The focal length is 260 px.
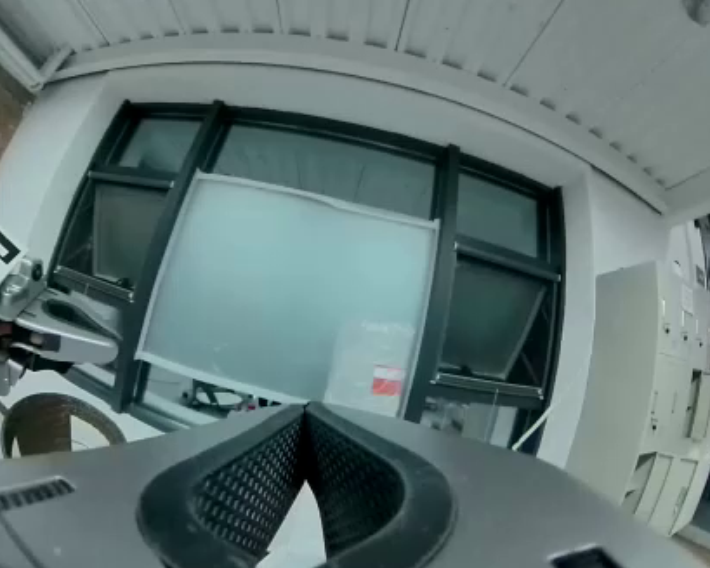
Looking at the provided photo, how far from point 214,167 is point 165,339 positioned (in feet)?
3.880

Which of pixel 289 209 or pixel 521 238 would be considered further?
pixel 521 238

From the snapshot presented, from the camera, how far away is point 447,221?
153.2cm

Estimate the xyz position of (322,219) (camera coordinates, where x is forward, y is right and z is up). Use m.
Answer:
(1.521, -0.192, 0.382)

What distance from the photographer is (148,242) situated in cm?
136.8

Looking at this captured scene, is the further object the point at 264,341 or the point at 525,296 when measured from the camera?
the point at 525,296

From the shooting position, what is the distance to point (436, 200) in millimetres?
1695

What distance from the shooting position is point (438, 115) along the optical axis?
143.9cm

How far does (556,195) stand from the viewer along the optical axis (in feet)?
5.680

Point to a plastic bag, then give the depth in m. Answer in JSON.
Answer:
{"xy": [370, 367], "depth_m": 0.872}

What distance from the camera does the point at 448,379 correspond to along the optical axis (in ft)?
4.662

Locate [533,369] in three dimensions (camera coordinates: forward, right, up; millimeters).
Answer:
(1600, 1208, -569)

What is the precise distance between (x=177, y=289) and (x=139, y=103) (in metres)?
1.643

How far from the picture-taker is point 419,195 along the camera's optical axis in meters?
1.721

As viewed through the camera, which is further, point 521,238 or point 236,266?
point 521,238

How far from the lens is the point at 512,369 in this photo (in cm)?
174.6

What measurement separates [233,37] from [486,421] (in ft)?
9.954

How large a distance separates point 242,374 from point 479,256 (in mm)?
1538
